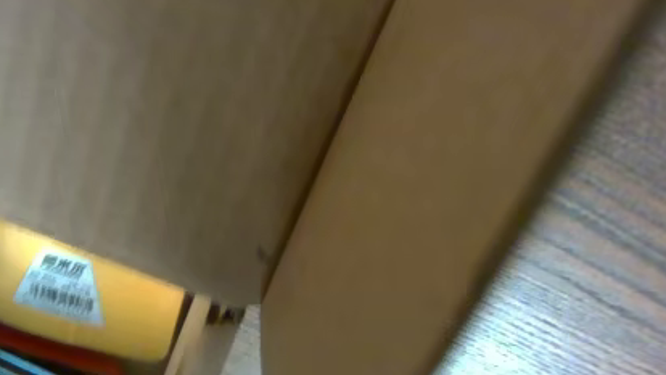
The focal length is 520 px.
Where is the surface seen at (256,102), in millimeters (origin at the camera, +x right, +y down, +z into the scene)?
(-9, -10, 62)

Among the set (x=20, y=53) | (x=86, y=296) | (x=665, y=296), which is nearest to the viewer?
(x=20, y=53)

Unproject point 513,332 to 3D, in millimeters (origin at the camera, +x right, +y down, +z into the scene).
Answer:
(62, 51, 189)

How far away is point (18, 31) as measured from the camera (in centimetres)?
5.3

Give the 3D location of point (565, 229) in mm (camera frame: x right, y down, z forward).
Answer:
(72, 14, 175)

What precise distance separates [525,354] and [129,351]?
0.458ft

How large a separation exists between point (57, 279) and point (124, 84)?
125 mm

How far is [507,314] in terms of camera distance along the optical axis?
0.187 metres

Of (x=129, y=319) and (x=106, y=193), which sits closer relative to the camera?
(x=106, y=193)

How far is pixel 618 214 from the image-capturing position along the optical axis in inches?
6.85

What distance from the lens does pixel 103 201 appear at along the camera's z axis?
2.33 inches

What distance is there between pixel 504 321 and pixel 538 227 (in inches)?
1.42

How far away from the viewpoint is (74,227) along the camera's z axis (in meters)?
0.059

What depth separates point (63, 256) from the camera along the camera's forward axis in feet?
0.500

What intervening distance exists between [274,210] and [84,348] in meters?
0.139

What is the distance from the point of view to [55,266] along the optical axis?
0.504 ft

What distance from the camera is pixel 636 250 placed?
179mm

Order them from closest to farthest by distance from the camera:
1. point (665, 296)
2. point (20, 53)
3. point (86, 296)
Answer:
1. point (20, 53)
2. point (86, 296)
3. point (665, 296)

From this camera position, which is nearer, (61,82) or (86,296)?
(61,82)

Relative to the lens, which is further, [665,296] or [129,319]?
[665,296]

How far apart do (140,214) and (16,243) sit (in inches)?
4.67

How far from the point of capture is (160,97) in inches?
2.30
